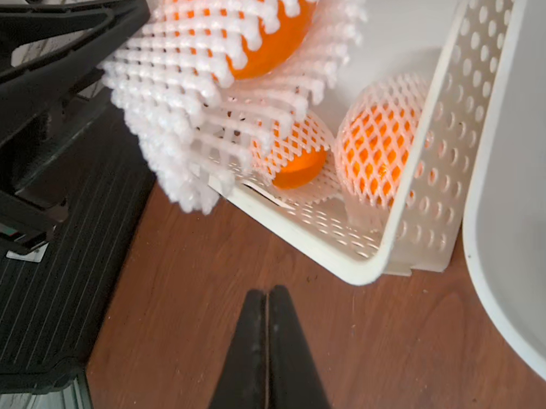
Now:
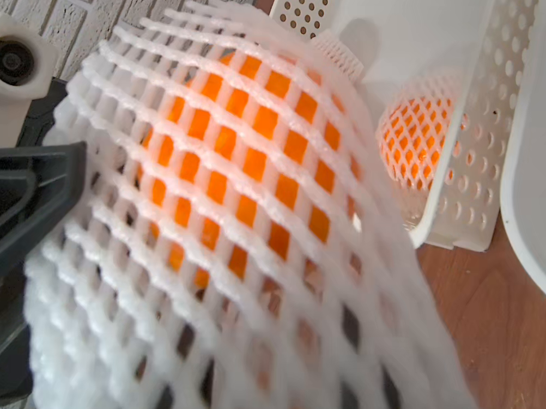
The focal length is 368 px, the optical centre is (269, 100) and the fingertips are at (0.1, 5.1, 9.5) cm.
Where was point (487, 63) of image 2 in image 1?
[454, 74]
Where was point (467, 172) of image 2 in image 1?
[428, 192]
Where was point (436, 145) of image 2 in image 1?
[398, 160]
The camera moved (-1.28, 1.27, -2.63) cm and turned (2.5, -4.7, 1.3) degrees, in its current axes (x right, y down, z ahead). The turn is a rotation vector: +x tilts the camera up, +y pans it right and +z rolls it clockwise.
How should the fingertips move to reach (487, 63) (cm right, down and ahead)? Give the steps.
Same point in image 1: (454, 74)
Lens distortion: small
Without the rotation = (454, 74) rotated by (-2.5, 4.7, -1.3) degrees = (493, 85)
Disparity in y = 85 - 63 = 22 px
Pixels from centre = 85 - 100 = -15 px
Depth = (focal length * move down - pixels from centre * move ahead) / disparity = (368 * 1.27 - (-15) * (-2.63)) / 22 = (467.36 - 39.45) / 22 = 427.91 / 22 = 19.5 cm
Right of the camera ~ 11.6 cm
Down from the camera ~ -1.8 cm
From the fingertips = (right, down, depth) - fingertips = (11.6, -1.8, 19.5) - (0.1, 5.1, 9.5) = (11.5, -6.9, 10.0) cm
Would the fingertips close on that exact spot? no
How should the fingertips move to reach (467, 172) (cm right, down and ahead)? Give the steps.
Same point in image 1: (428, 192)
Lens distortion: small
Without the rotation = (428, 192) rotated by (-2.5, 4.7, -1.3) degrees = (470, 209)
Disparity in y = 209 - 172 = 37 px
Pixels from centre = 209 - 100 = 109 px
Depth = (focal length * move down - pixels from centre * move ahead) / disparity = (368 * 1.27 - 109 * (-2.63)) / 37 = (467.36 - (-286.67)) / 37 = 754.03 / 37 = 20.4 cm
Right of the camera ~ 11.0 cm
Down from the camera ~ 3.7 cm
From the fingertips = (right, down, depth) - fingertips = (11.0, 3.7, 20.4) - (0.1, 5.1, 9.5) = (10.9, -1.4, 10.9) cm
Would the fingertips close on that exact spot? no
